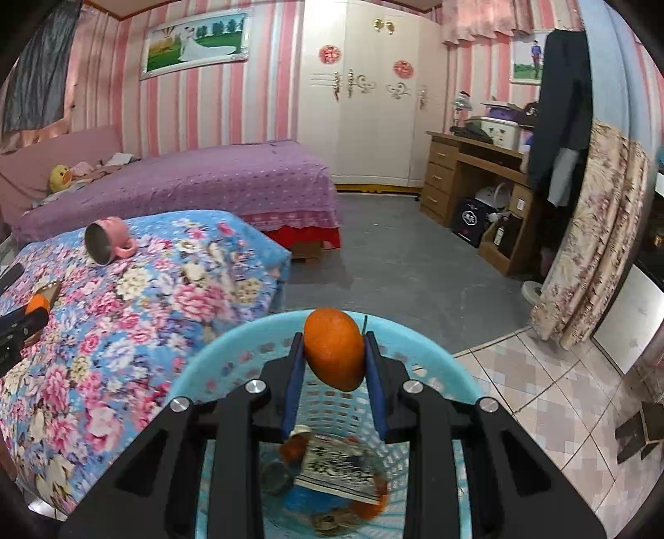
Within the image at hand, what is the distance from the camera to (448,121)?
2254mm

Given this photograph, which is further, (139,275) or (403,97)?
(403,97)

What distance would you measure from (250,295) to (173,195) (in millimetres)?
790

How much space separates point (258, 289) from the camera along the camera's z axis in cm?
42.0

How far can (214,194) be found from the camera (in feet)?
3.046

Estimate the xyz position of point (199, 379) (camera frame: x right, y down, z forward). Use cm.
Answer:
(-10.9, 8.8, 17.7)

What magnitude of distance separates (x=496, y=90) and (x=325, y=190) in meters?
2.012

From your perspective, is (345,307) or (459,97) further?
(459,97)

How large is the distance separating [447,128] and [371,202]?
4.306ft

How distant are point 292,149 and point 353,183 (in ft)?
3.474

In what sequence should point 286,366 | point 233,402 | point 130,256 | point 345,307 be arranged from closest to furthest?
point 233,402, point 286,366, point 130,256, point 345,307

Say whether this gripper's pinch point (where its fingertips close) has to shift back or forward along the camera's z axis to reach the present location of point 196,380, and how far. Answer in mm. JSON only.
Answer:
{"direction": "forward", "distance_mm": 45}

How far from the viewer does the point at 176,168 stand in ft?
3.734

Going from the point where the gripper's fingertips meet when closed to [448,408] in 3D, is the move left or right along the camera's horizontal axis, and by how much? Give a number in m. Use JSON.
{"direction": "right", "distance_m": 0.035}

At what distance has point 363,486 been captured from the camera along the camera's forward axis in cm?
21.4

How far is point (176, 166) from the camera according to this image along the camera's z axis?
3.971ft

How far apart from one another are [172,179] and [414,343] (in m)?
1.136

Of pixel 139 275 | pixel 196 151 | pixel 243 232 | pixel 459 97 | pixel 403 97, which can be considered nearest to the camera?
pixel 139 275

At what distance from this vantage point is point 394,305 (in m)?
1.056

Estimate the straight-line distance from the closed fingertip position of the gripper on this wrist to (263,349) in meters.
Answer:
0.131

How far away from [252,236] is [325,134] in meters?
2.016

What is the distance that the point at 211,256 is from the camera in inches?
13.85

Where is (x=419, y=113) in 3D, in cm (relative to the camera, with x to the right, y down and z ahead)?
(90.1, -164.0, 216.6)

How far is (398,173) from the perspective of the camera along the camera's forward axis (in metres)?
2.484

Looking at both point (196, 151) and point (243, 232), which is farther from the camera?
point (196, 151)

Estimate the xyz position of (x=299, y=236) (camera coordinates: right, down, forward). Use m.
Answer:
(-0.144, -0.158, 1.114)

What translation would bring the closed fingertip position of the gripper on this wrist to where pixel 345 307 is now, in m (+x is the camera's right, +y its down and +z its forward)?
(0.052, 0.105, 0.911)
